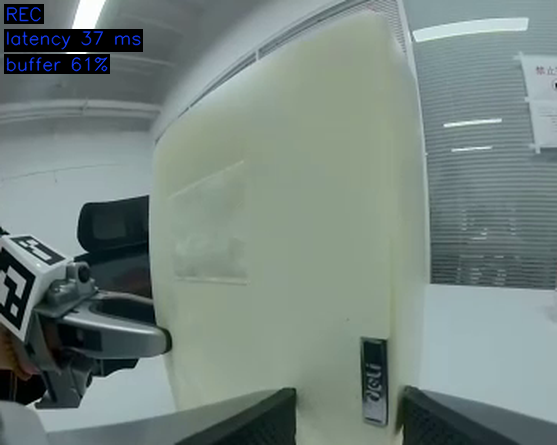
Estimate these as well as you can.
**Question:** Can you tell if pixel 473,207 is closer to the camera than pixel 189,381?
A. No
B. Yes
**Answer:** A

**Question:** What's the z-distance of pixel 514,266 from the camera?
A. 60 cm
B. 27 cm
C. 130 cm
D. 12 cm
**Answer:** A

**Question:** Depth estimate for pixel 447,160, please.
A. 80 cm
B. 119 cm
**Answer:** A

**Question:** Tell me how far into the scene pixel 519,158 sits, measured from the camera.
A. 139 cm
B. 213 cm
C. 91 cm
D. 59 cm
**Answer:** D

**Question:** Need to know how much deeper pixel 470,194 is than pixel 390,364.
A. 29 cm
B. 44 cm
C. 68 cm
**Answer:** C

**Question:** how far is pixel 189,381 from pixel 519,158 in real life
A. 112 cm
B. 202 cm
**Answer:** A

